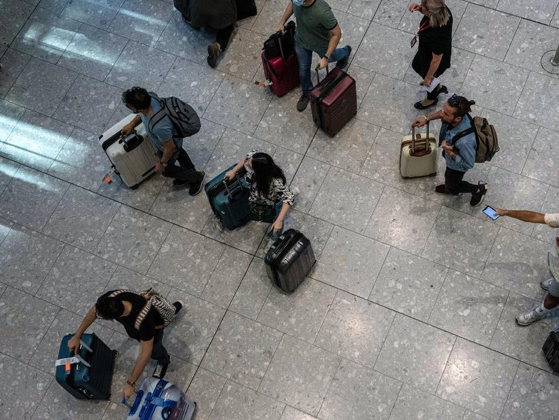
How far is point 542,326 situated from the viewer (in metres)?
6.52

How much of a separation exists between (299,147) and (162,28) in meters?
2.64

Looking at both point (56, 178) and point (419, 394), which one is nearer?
point (419, 394)

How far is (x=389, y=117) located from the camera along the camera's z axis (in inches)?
306

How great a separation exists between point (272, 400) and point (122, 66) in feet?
15.3

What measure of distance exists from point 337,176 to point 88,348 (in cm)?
322

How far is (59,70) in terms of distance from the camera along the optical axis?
861 centimetres

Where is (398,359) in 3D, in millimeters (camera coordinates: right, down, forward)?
(1198, 1506, 6544)

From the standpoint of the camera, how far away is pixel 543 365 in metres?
6.36

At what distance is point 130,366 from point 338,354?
215 centimetres

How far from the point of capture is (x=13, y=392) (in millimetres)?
6864

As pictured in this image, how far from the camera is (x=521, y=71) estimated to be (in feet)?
25.6

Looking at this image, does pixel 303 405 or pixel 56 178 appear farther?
pixel 56 178

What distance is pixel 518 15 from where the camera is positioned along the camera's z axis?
26.8ft

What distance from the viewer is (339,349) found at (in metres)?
6.64

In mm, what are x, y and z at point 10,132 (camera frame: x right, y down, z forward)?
(-3334, -959, 8296)

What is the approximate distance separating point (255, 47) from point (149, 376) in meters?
4.28

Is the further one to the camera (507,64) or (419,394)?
(507,64)

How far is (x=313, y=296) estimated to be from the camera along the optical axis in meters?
6.91

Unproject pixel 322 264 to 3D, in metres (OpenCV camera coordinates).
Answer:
(0.46, 0.59, 7.04)

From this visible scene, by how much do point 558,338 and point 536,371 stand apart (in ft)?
1.80
